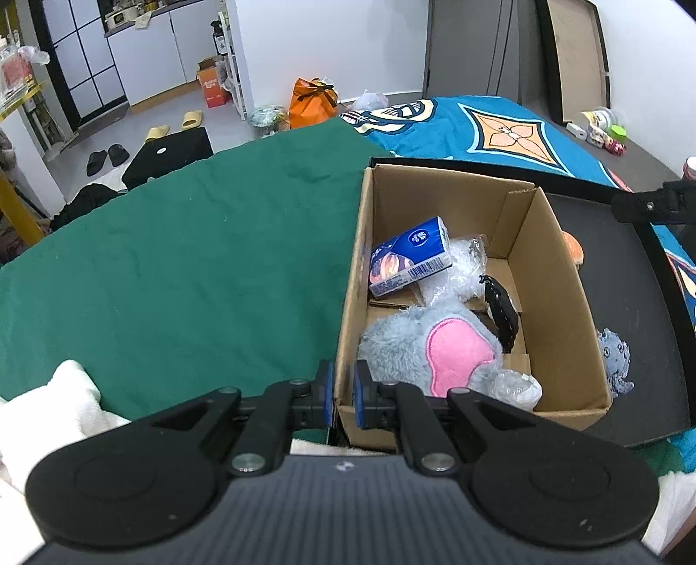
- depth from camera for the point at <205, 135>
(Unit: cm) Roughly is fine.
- About 99 cm from the camera.
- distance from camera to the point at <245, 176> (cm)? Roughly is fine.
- Depth: 42 cm.
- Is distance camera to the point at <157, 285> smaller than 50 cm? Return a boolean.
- True
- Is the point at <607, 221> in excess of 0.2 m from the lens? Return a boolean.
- True
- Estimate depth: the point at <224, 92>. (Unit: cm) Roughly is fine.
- Around 157 cm.
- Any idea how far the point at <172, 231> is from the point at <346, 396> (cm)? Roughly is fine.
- approx 33 cm
